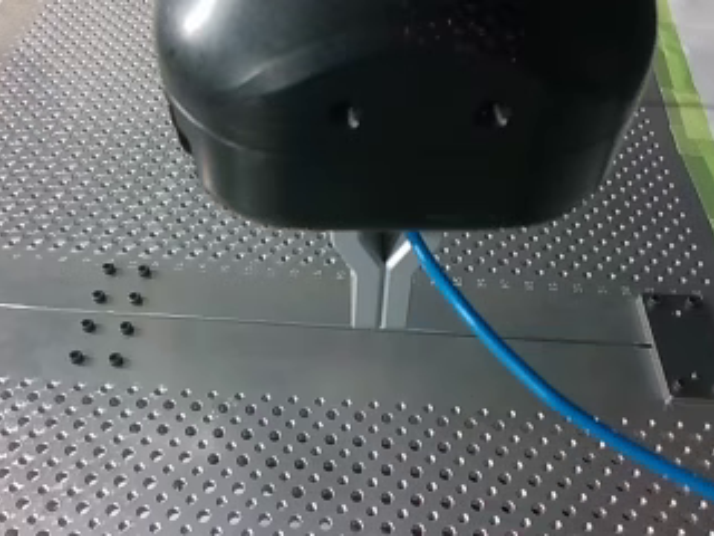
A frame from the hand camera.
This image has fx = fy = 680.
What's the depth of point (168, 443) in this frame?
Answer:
about 46.8 centimeters
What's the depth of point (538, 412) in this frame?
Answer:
about 50.1 centimeters
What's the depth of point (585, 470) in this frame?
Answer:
about 47.2 centimeters
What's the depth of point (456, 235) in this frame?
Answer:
about 61.6 centimeters
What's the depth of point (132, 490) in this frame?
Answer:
about 44.4 centimeters
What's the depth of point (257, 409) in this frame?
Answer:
about 48.9 centimeters
